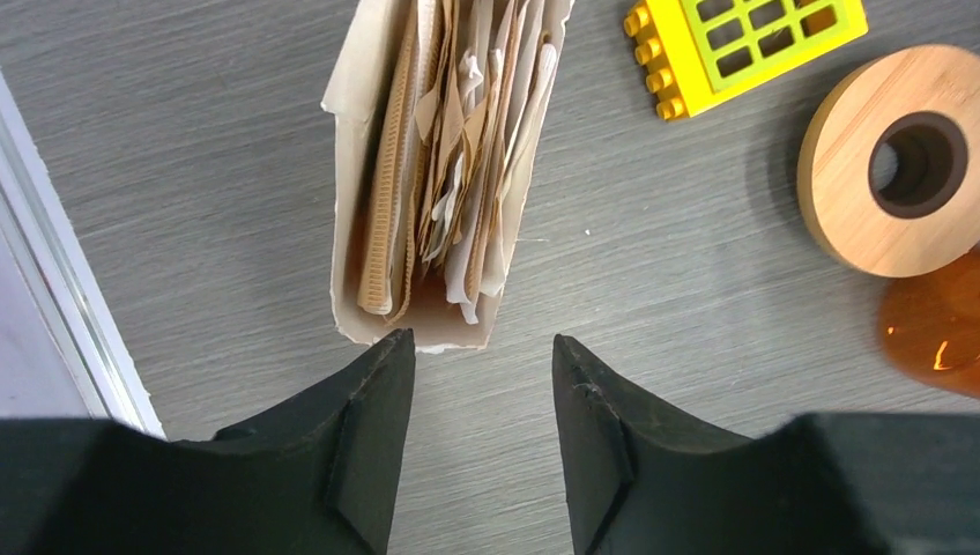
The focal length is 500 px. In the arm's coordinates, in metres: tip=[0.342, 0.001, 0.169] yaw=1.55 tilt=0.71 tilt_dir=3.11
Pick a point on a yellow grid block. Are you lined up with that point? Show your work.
Yellow grid block: at (715, 51)
Going straight down, the gripper lands at: (481, 319)
Offset right in the image ≈ 0.116 m
Offset up in the image ≈ 0.114 m
Image right, in the arm's axes = (cos(yaw), sin(yaw)) = (cos(1.55), sin(1.55)) = (0.021, 1.000)
Image up, in the arm's axes = (-sin(yaw), cos(yaw)) = (-1.000, 0.021)
Move = offset right × image right + offset up × image up = 0.116 × (0.021, 1.000) + 0.114 × (-1.000, 0.021) = (-0.112, 0.118) m
New position = tip + move = (0.342, 0.001) + (-0.112, 0.118) = (0.230, 0.119) m
Length of the move = √((-0.112)² + 0.118²) = 0.163 m
Lined up (within 0.02 m)? 0.163 ≥ 0.02, so no
